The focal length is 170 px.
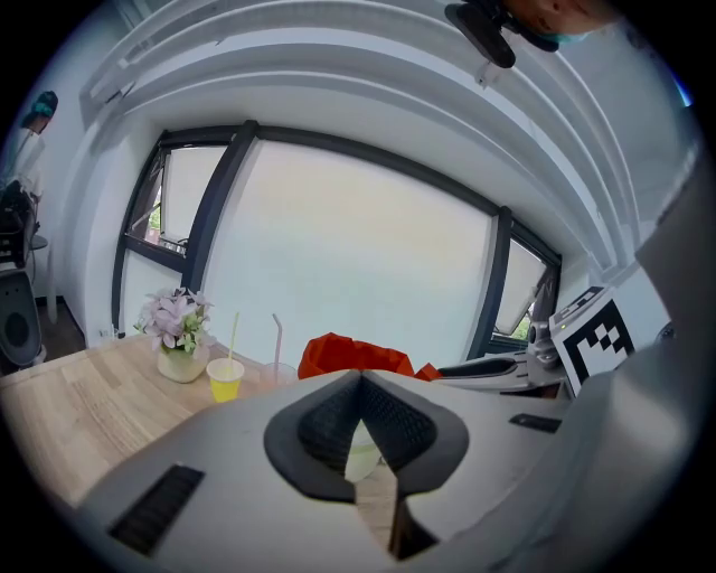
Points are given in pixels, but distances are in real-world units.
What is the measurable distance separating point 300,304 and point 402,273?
539mm

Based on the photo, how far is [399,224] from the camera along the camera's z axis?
2.790ft

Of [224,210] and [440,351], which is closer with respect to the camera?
[224,210]

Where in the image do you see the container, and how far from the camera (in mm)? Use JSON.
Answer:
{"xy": [347, 355], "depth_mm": 314}

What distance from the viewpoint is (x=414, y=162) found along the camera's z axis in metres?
0.79

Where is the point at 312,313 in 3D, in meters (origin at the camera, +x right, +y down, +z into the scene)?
(-0.214, 0.152, 0.807)

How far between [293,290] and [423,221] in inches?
30.77

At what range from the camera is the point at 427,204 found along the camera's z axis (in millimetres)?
868

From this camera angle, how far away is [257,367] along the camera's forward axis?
1.336 feet

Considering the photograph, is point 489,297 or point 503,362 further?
point 489,297

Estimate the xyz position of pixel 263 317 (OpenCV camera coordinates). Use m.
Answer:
(-0.467, 0.172, 0.779)

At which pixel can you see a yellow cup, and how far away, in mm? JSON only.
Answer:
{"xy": [227, 379], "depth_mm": 237}

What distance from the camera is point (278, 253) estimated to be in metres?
0.78

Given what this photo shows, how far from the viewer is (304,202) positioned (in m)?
0.79

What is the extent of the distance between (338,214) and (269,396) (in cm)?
84.9

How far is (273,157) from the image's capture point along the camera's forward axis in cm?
76.4

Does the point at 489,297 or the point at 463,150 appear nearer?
the point at 463,150

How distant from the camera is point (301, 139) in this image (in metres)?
0.74

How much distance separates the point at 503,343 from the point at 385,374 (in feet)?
4.28
